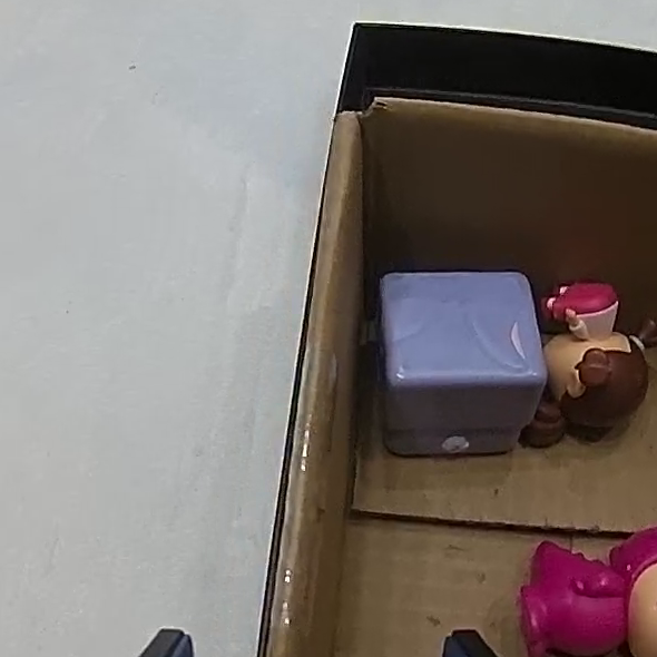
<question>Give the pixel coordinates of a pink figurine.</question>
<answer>[641, 600]</answer>
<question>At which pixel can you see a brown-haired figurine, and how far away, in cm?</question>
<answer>[596, 366], 22.3 centimeters</answer>
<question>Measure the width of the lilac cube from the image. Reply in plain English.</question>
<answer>A gripper closing on the lilac cube needs an opening of about 4.5 centimeters.</answer>
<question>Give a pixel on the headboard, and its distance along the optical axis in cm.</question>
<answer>I can't see the headboard here.</answer>
